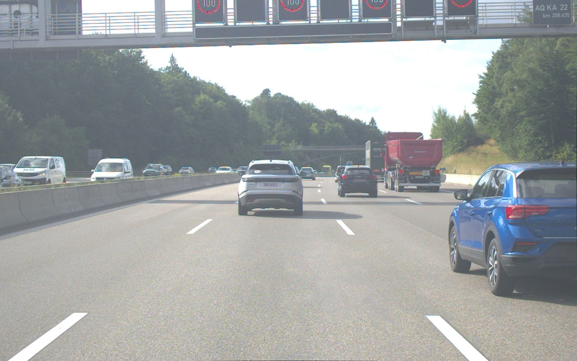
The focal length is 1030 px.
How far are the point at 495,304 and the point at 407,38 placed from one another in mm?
37882

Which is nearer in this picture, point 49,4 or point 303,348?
point 303,348

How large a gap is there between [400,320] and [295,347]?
1.82 m

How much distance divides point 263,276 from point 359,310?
3.60m

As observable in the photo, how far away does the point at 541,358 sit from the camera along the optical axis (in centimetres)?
813

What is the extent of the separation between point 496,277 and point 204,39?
115 ft

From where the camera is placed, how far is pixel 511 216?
11421 millimetres

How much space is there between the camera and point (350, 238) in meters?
21.1

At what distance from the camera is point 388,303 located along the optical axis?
1130cm

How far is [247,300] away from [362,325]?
2102mm

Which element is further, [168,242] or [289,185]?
[289,185]

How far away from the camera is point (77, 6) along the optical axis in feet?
161

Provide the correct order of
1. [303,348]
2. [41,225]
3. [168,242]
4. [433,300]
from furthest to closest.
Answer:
[41,225], [168,242], [433,300], [303,348]

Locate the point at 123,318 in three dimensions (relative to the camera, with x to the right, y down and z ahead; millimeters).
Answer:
(-1605, 1381, 10140)

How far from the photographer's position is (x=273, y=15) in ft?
152

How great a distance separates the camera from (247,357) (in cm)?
817

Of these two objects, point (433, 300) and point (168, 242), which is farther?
point (168, 242)

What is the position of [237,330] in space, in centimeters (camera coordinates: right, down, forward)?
(-45, 140, 946)

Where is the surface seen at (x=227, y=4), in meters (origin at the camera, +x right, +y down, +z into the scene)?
(-2.70, -7.76, 46.77)

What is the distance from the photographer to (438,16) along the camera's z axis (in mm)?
46572

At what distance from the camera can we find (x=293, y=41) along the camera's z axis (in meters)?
48.4

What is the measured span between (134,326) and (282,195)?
18.8 meters

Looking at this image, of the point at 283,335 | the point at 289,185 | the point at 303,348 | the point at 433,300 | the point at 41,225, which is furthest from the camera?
the point at 289,185
